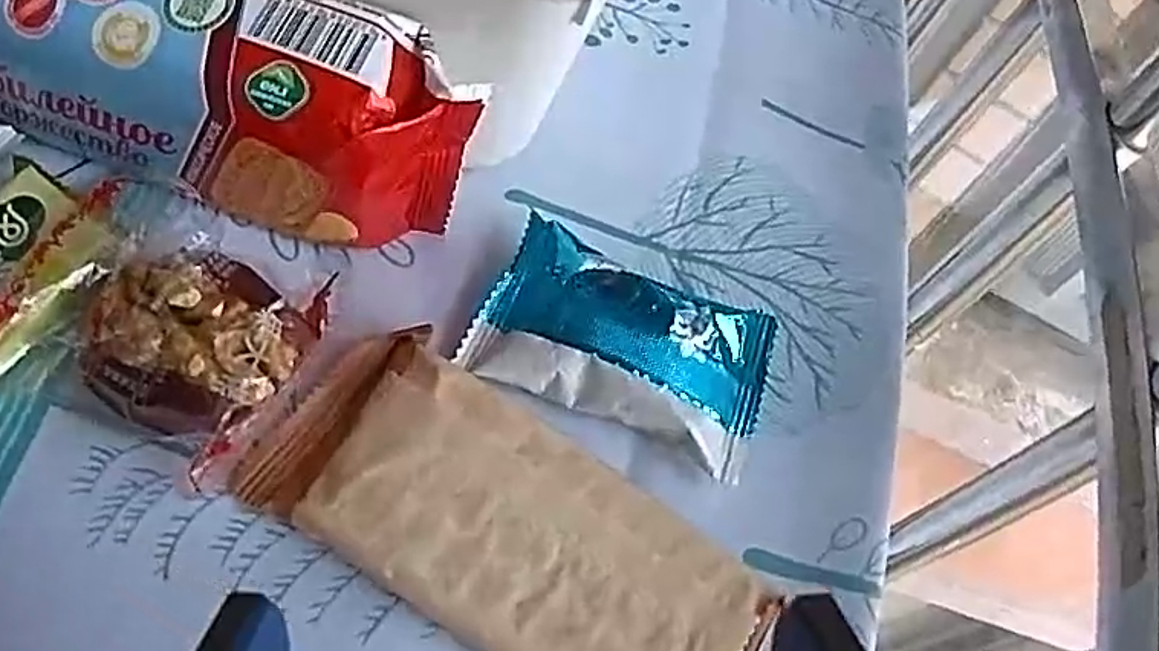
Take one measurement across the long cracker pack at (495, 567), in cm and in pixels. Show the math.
True size ≈ 5.6 cm
Edge pixels: (451, 635), (576, 445)
Apparent size = √((576 - 451)² + (635 - 445)²) = 227 px
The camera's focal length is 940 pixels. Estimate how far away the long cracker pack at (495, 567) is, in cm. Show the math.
Depth = focal length × true size / apparent size = 940 × 5.6 / 227 = 23.2 cm
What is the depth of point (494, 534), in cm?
21.6
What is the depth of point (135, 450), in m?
0.22
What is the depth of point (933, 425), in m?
1.17
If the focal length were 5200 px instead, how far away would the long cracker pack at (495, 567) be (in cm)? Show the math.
Depth = focal length × true size / apparent size = 5200 × 5.6 / 227 = 128.3 cm
